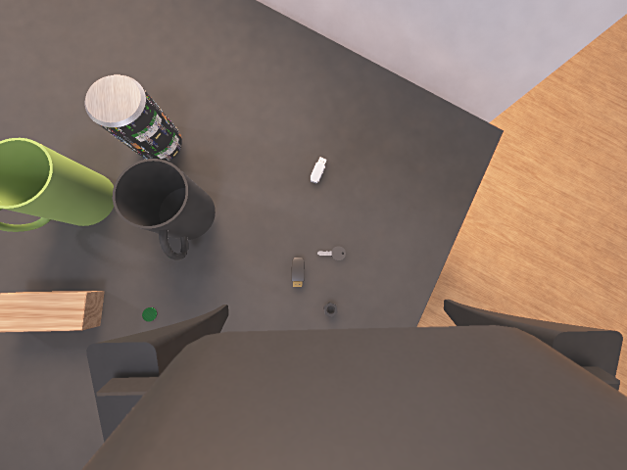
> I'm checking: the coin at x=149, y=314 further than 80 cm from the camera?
nope
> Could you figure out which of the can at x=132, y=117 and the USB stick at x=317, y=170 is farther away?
The USB stick.
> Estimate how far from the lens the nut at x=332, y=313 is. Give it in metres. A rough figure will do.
Roughly 0.39 m from the viewpoint.
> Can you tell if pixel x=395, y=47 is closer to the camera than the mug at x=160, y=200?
nope
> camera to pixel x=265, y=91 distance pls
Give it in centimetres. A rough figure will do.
Roughly 45 cm.
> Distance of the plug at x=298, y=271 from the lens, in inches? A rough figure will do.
Its depth is about 16 in.
